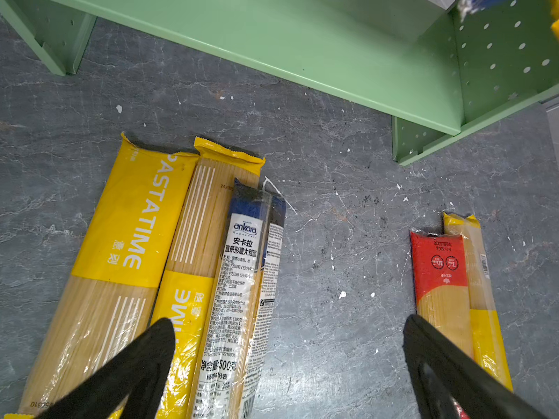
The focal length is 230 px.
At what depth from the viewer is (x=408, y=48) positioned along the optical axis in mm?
293

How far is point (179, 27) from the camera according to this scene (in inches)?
8.30

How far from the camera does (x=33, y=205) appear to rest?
0.866ft

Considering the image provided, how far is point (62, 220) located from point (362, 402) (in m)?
0.42

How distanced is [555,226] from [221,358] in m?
0.76

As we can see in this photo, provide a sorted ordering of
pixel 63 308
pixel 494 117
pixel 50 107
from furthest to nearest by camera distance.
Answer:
pixel 50 107
pixel 494 117
pixel 63 308

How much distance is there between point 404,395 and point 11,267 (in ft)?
1.64

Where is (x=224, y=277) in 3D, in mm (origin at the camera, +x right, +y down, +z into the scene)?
(-58, 68, 257)

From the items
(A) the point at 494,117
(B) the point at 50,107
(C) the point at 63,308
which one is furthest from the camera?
(B) the point at 50,107

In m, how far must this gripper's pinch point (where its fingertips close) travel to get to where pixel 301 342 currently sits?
0.25

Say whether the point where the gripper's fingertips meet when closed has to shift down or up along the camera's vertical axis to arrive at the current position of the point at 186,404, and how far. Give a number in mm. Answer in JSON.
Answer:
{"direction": "down", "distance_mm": 137}

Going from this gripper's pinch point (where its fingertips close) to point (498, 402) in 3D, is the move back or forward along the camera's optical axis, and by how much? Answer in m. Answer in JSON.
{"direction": "back", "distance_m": 0.041}

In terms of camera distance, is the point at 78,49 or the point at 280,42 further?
the point at 78,49

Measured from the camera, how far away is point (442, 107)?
292mm

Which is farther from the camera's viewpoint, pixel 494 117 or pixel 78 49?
pixel 78 49

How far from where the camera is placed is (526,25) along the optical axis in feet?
0.78

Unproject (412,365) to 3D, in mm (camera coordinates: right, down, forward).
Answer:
(51, 56, 90)

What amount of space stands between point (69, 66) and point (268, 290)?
35.0 cm

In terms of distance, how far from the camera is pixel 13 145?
10.57 inches

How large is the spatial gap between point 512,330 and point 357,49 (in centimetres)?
53.5

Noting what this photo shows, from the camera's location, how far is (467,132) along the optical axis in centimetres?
29.0

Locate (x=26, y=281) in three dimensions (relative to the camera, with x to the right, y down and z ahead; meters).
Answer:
(-0.255, 0.068, 0.252)

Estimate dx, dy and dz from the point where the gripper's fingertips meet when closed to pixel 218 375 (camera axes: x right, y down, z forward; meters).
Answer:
(-0.065, 0.108, 0.146)

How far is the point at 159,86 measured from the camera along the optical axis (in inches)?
12.73

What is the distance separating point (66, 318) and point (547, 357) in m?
0.76

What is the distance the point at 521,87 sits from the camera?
0.785ft

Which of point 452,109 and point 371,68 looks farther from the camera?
point 452,109
